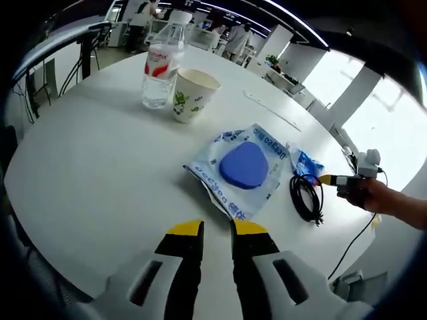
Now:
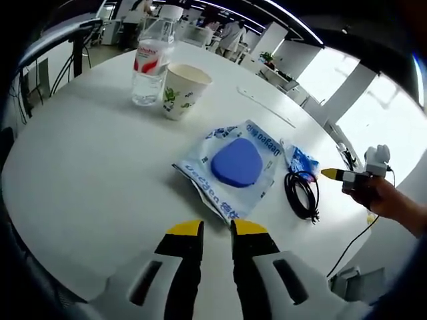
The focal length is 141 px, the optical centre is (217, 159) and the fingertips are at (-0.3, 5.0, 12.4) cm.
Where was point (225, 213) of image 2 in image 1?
[233, 213]
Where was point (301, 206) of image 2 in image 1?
[305, 208]
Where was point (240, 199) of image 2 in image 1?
[247, 200]
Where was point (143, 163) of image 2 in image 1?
[153, 164]
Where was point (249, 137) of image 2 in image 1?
[256, 140]
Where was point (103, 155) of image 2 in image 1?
[114, 156]
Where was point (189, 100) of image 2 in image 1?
[198, 104]
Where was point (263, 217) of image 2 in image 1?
[267, 218]
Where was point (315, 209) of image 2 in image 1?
[320, 211]
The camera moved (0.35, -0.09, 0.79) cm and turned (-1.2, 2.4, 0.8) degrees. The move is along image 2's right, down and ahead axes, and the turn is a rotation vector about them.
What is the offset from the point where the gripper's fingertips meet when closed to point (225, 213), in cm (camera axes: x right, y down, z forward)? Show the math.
Match in image 1: (233, 213)
Lens distortion: small
Without the rotation = (233, 213) rotated by (1.2, -2.4, -0.8) degrees = (228, 209)
Parallax in y = 209 - 213 = -4 px, too small to triangulate
Depth by eye ≈ 14.9 cm
Right of the camera ≈ 0.9 cm
Down from the camera ≈ 6.1 cm
From the fingertips = (right, down, depth) - fingertips = (0.9, 6.1, 14.9) - (-0.3, 5.0, 12.4) = (1.2, 1.1, 2.5) cm
Between the fingers? no
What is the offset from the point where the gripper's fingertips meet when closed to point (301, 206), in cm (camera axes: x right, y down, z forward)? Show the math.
Match in image 1: (305, 208)
Lens distortion: too large to triangulate
Depth by eye ≈ 22.8 cm
Right of the camera ≈ 16.3 cm
Down from the camera ≈ 9.2 cm
From the fingertips = (right, down, depth) - fingertips = (16.3, 9.2, 22.8) - (-0.3, 5.0, 12.4) = (16.6, 4.2, 10.4) cm
Between the fingers? no
